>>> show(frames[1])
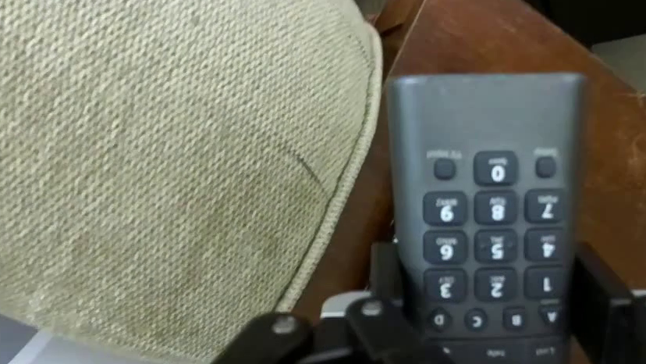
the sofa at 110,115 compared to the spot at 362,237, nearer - the sofa at 110,115
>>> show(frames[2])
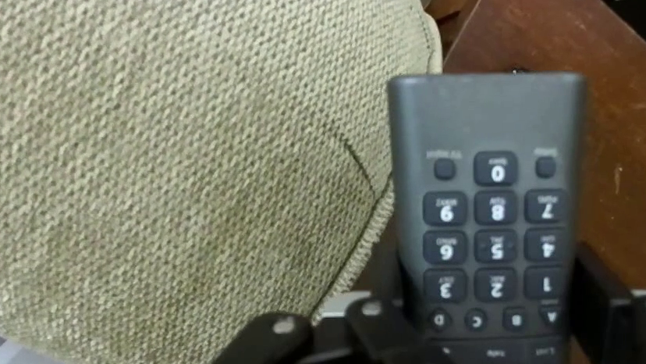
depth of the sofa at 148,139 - 19.7 cm
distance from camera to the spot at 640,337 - 10.7 cm
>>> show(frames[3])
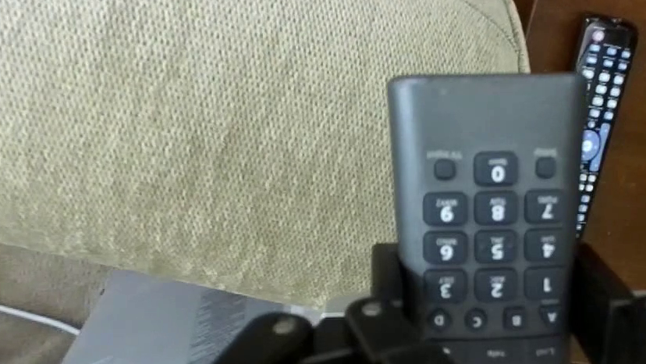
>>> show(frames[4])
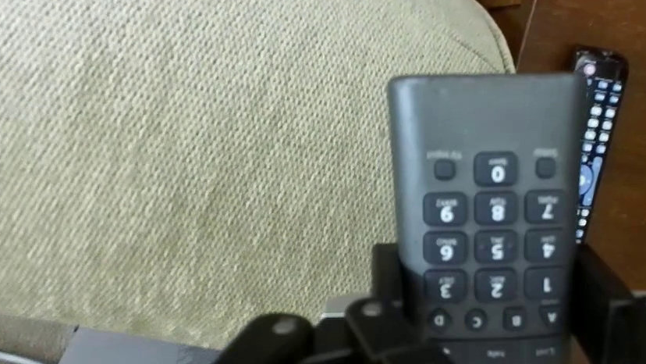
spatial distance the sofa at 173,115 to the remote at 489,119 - 18.5 cm
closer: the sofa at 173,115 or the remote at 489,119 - the remote
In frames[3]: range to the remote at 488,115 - 13.9 cm
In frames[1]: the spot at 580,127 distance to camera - 13.9 cm
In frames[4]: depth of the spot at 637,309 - 11.9 cm
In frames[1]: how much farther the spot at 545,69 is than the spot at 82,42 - 20.6 cm
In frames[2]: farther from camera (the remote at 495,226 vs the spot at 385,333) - the remote at 495,226
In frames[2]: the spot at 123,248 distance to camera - 20.2 cm
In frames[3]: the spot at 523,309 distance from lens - 14.6 cm
